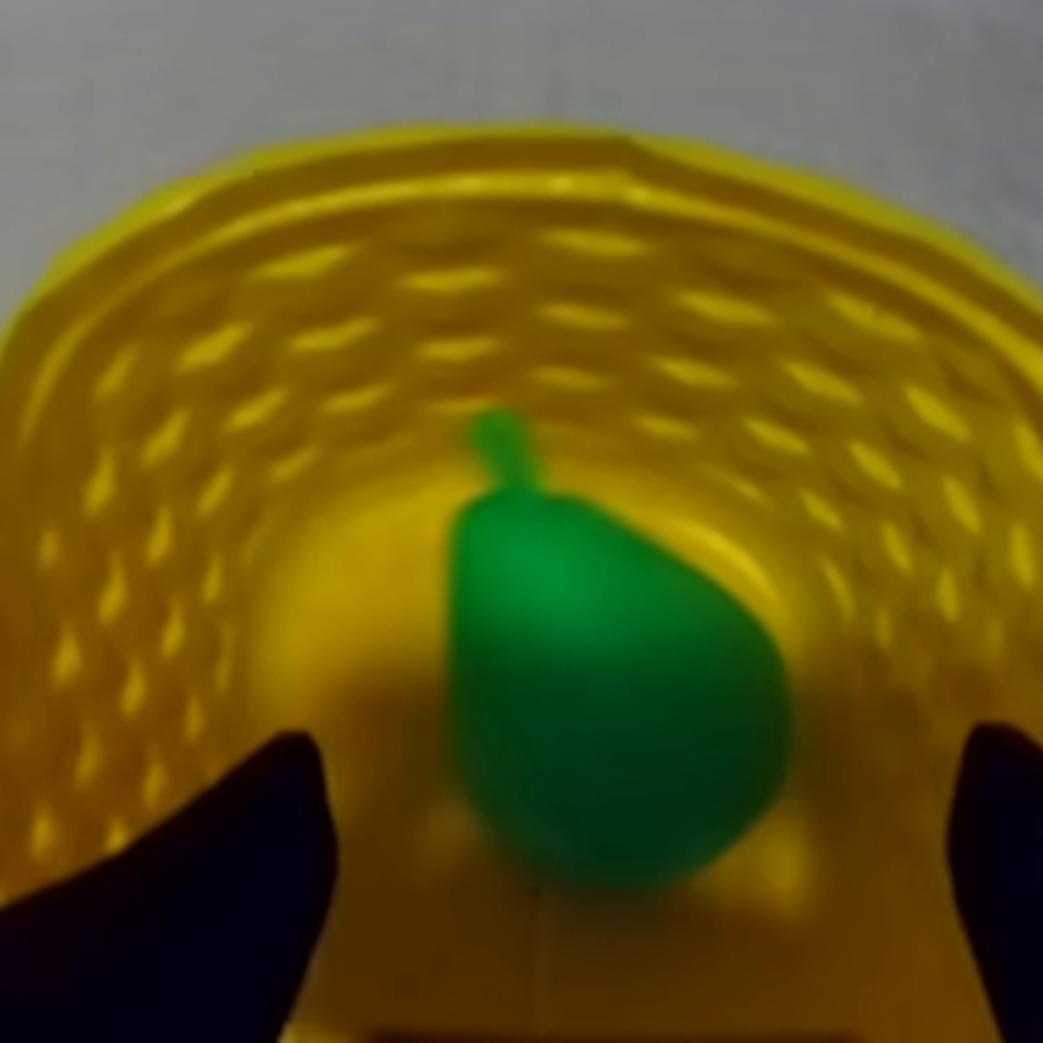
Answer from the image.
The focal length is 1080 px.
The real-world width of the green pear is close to 8.4 cm.
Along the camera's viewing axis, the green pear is 22.4 cm out.
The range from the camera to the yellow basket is 16.3 cm.
